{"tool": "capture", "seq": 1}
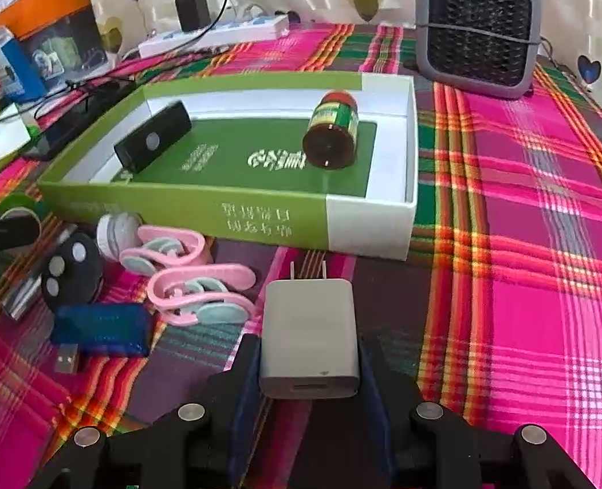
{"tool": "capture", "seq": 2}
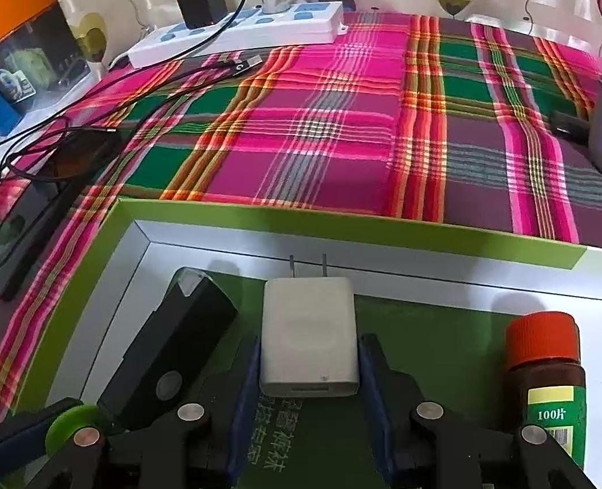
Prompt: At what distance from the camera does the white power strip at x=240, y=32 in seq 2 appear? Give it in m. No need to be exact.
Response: I'd estimate 0.31 meters.

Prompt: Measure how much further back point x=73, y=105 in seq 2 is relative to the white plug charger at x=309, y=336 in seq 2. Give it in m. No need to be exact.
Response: The gap is 0.24 meters.

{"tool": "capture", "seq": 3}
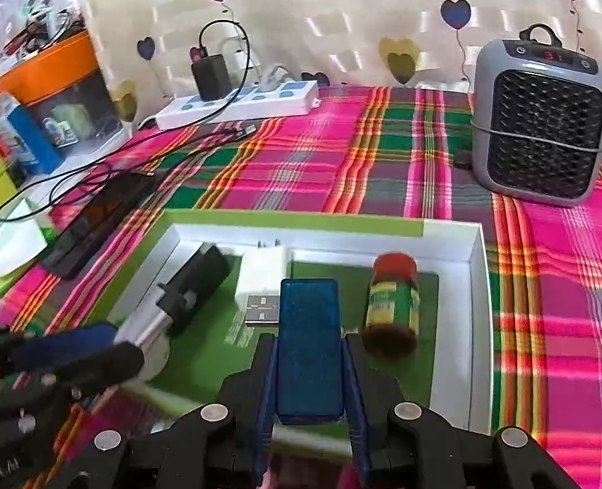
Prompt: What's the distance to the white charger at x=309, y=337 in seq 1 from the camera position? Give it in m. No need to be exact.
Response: Looks like 0.11 meters.

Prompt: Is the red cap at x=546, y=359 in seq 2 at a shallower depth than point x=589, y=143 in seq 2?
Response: Yes.

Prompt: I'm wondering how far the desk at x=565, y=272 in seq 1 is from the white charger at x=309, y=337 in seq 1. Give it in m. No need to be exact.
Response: About 0.14 meters apart.

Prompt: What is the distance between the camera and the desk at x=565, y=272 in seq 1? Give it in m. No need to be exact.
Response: I'd say 0.14 meters.

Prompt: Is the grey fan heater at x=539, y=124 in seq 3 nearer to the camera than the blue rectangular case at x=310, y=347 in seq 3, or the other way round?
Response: The blue rectangular case.

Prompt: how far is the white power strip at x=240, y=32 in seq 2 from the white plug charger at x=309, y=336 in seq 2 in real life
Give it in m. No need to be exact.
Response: It's about 0.32 meters.

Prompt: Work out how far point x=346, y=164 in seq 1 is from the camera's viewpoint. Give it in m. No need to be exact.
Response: 0.21 meters, roughly.

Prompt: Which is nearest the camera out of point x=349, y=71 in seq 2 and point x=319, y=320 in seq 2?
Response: Point x=319, y=320 in seq 2, by the look of it.

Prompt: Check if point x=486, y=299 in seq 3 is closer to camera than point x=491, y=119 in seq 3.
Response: Yes.

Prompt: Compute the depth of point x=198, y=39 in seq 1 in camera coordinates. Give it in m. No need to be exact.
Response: Estimated at 0.47 meters.

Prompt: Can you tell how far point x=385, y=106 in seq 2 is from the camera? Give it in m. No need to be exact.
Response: It's 0.22 meters away.

